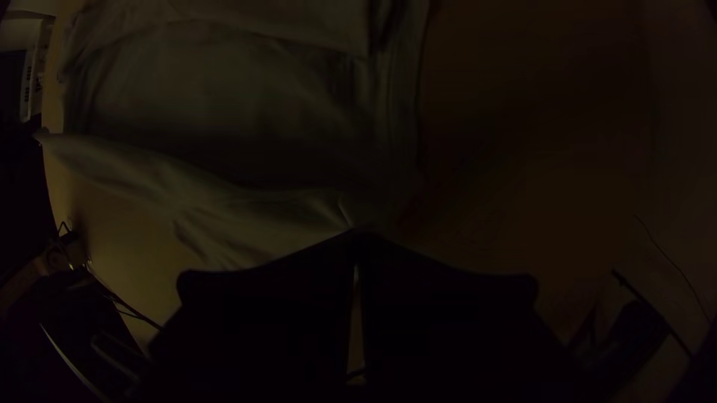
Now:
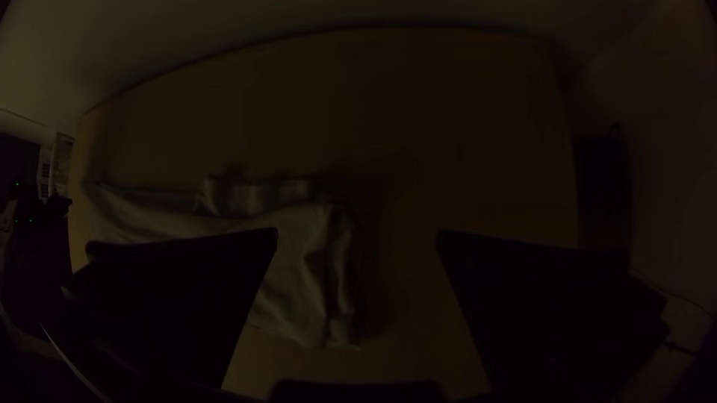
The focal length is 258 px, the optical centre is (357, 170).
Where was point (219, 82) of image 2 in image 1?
out of view
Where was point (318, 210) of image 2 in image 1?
out of view
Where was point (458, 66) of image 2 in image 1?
out of view
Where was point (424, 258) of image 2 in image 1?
[516, 29]
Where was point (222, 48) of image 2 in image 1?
out of view
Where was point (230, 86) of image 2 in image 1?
out of view
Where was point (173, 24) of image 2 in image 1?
out of view
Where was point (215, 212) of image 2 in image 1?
out of view
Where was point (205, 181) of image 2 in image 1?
out of view
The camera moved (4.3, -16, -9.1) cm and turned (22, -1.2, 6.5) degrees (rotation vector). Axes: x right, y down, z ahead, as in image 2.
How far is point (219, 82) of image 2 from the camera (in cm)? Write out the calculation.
Match in image 1: out of view, so can't triangulate
Estimated depth ≈ 34.0 cm
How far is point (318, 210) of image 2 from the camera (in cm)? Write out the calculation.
Match in image 1: out of view, so can't triangulate
Estimated depth ≈ 25.6 cm
